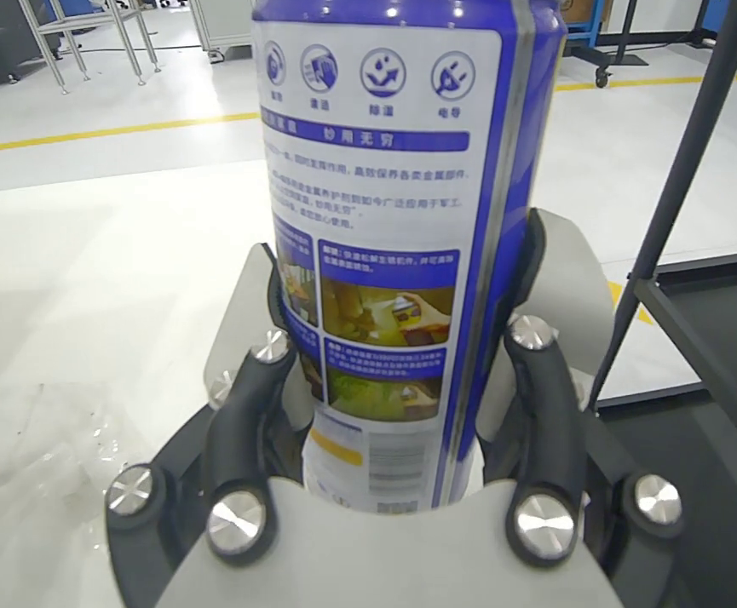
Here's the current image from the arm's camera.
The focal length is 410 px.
What is the depth value of the spray can at (404, 169) in metres? No need to be exact. Digits only.
0.07
What is the distance between the spray can at (404, 169) and the point at (659, 502), measured point to point in metres? No need to be exact. Digits only.
0.07
How far off is the white label at (378, 220) from whoever took this picture in metres? No need to be exact. Digits only.
0.07
Guess how far the point at (606, 408) is from the lens. (Unit: metres) No need to be exact. Digits only.
0.81
From the camera's point of view, is the point at (642, 410) or the point at (575, 456) farther away?
point at (642, 410)
Find the distance between the point at (729, 283) and the camera. (Unit: metres) No need to be exact. Digits only.
0.51
Checking: how far is the point at (279, 115) from my camera right now in metres? No need to be exact. Digits only.
0.07
Judging from the image, how far is the point at (606, 408) from the white label at (378, 220) in metres? No need to be exact. Digits only.
0.91
